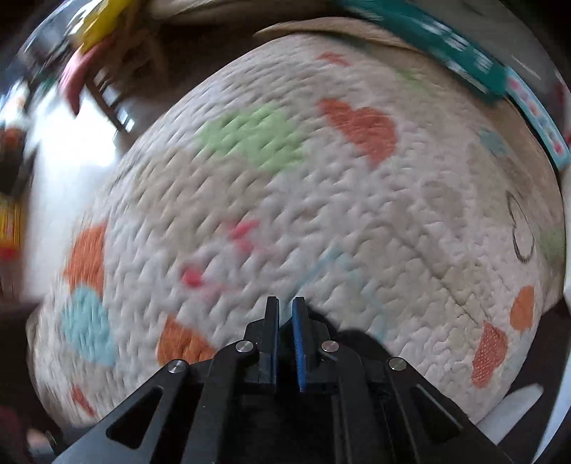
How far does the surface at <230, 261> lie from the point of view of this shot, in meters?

0.168 m

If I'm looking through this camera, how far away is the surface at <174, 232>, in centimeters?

16.7 cm

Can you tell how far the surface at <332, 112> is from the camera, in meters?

0.193 m

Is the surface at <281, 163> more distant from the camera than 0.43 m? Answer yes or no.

no

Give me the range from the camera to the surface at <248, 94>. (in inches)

7.7 in

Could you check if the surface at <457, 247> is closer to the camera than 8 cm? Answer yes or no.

no

